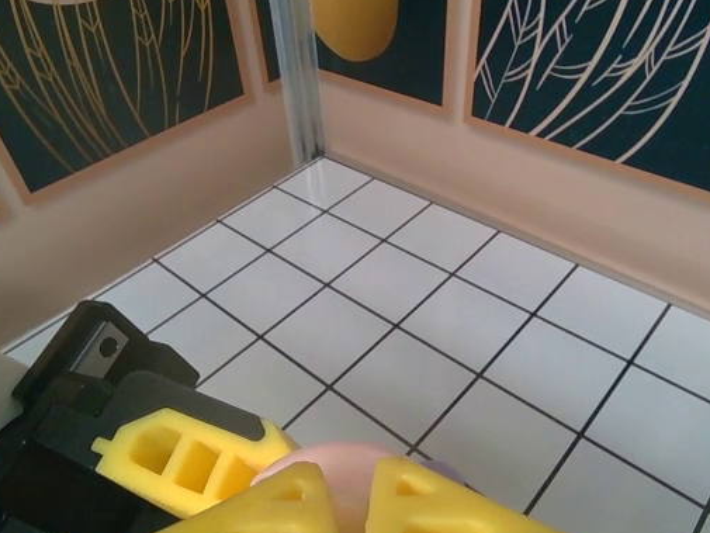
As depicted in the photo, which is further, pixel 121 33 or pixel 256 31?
pixel 256 31

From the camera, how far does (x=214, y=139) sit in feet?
2.507

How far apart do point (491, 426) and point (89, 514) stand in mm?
393

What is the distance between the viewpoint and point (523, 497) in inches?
16.86

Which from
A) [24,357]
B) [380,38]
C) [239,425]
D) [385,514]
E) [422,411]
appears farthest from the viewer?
[380,38]

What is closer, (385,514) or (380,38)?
(385,514)

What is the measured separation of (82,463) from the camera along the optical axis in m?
0.122

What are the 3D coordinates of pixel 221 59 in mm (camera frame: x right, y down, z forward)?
(-173, -267, 723)

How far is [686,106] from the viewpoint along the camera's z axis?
504 mm

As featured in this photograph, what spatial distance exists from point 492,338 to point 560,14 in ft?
1.034

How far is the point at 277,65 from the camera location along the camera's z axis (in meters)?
0.794

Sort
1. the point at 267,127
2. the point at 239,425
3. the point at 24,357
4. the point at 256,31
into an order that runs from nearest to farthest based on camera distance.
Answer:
the point at 239,425 < the point at 24,357 < the point at 256,31 < the point at 267,127

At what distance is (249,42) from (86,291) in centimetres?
38.6

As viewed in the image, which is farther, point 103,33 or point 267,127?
point 267,127

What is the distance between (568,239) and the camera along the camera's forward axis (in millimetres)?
661

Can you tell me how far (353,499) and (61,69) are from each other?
2.080ft

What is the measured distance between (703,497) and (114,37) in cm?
71.0

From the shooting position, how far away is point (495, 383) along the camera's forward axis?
1.679 ft

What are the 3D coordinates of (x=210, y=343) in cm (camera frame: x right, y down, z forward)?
(-15.1, 8.0, 57.0)

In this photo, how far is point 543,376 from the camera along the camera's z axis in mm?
514

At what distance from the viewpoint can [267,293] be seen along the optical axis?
62.2cm

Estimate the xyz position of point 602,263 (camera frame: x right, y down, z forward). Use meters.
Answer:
(0.284, -0.003, 0.646)

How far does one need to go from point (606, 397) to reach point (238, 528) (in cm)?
49.5
